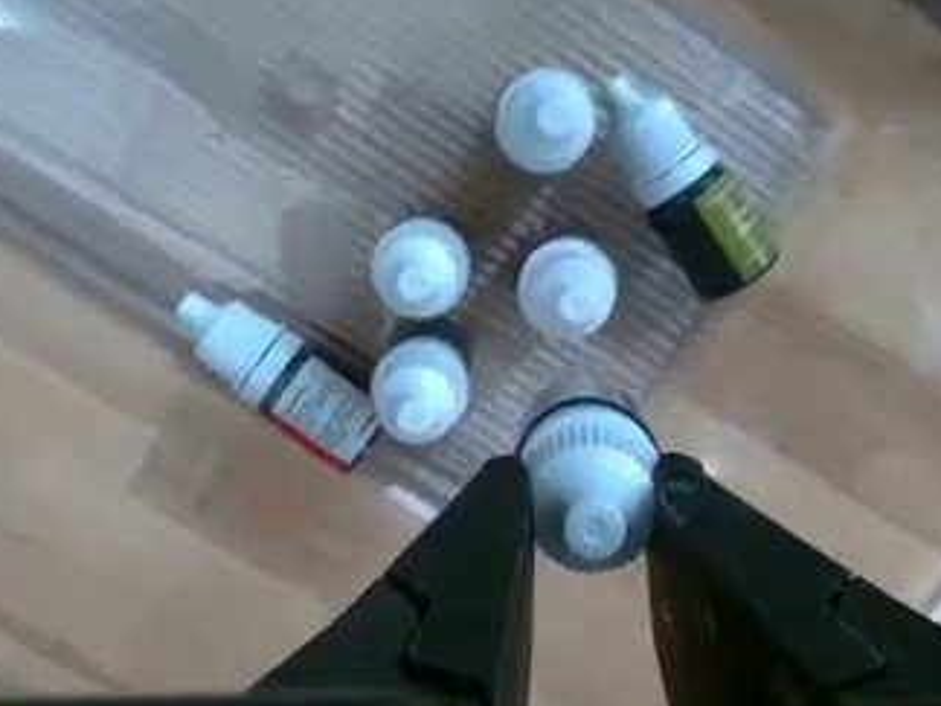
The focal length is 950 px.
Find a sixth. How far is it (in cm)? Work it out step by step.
Position in the image: (585, 454)
Endpoints: (576, 398), (613, 569)
Apparent span = sqrt((613 - 576)^2 + (569 - 398)^2) = 175 px
Physical span: about 2.0 cm
Distance = focal length * physical span / apparent span = 950 * 2.0 / 175 = 10.9 cm
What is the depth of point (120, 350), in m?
0.207
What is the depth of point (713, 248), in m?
0.184
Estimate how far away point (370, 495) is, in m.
0.214
